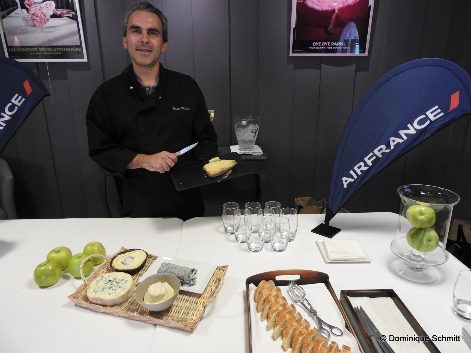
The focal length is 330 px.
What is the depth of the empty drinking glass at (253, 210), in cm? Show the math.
Edge pixels: (245, 208), (261, 208)
True span: about 6.5 cm
Span in the image = 261 - 245 = 16 px
Distance from the camera = focal length * true span / span in the image = 330 * 6.5 / 16 = 134.1 cm
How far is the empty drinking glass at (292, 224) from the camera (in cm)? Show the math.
Edge pixels: (283, 207), (292, 240)
True span: about 13.3 cm
Span in the image = sqrt((292 - 283)^2 + (240 - 207)^2) = 34 px
Distance from the camera = focal length * true span / span in the image = 330 * 13.3 / 34 = 129.1 cm
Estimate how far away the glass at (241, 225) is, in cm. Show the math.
Edge pixels: (244, 208), (238, 242)
True span: about 13.2 cm
Span in the image = sqrt((244 - 238)^2 + (242 - 208)^2) = 35 px
Distance from the camera = focal length * true span / span in the image = 330 * 13.2 / 35 = 124.5 cm
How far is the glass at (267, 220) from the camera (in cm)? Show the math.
Edge pixels: (262, 208), (269, 242)
True span: about 13.0 cm
Span in the image = sqrt((269 - 262)^2 + (242 - 208)^2) = 35 px
Distance from the camera = focal length * true span / span in the image = 330 * 13.0 / 35 = 122.6 cm
